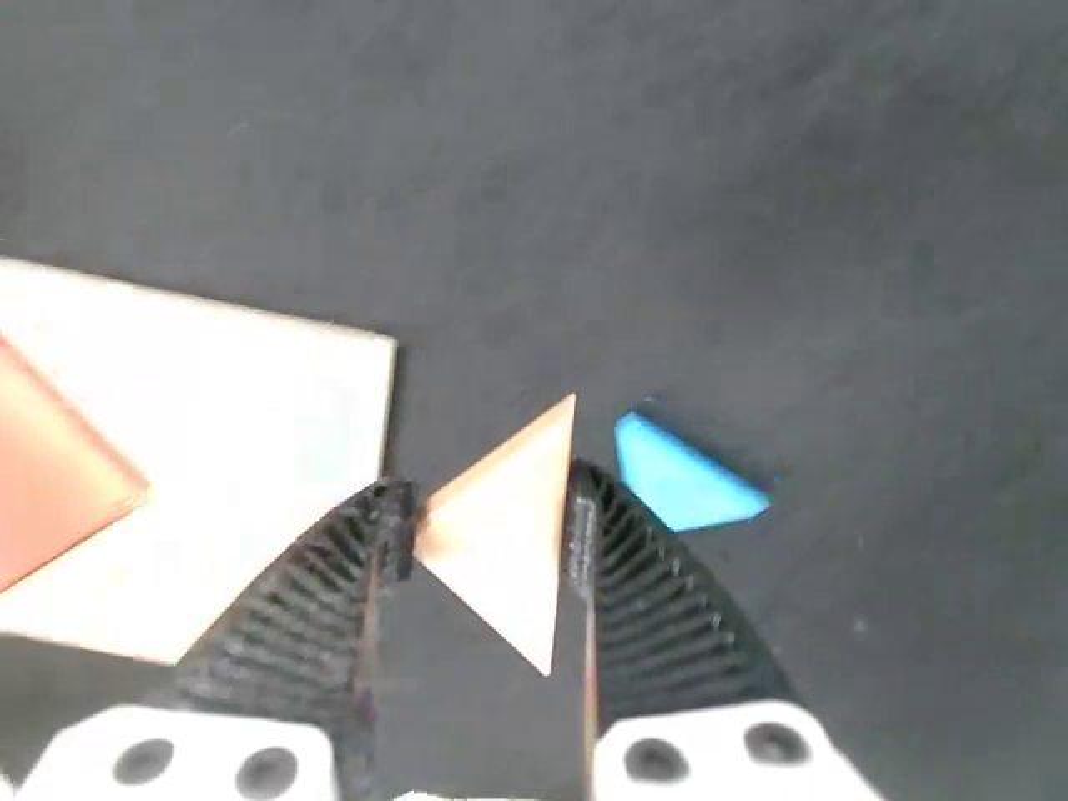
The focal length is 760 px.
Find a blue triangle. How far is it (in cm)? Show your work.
Position in the image: (686, 478)
Edge pixels: (614, 440), (734, 522)
Apparent size = √((734 - 614)² + (522 - 440)²) = 145 px
True size ≈ 4.0 cm
Depth = focal length × true size / apparent size = 760 × 4.0 / 145 = 21.0 cm
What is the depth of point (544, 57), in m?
0.171
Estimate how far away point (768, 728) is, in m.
0.077
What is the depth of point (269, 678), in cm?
8.3
